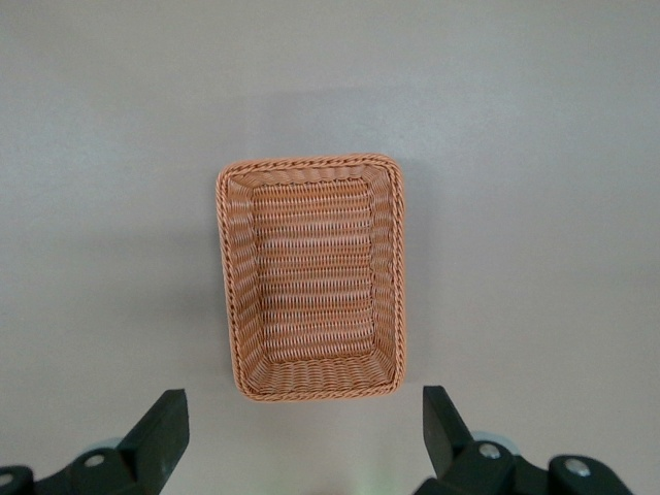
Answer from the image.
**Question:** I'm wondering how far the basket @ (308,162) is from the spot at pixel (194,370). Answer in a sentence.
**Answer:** They're about 0.370 metres apart.

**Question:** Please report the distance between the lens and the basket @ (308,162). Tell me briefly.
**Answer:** Maybe 0.515 metres.

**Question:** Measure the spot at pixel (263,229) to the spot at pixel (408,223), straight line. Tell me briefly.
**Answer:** Roughly 0.213 metres in a straight line.

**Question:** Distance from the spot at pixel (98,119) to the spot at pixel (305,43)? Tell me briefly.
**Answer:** About 0.308 metres, straight-line.

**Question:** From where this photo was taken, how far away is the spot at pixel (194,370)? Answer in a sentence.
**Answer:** Its depth is about 0.622 metres.

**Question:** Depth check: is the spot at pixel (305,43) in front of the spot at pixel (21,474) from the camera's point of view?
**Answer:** no

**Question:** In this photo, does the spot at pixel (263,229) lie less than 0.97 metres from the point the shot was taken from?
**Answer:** yes

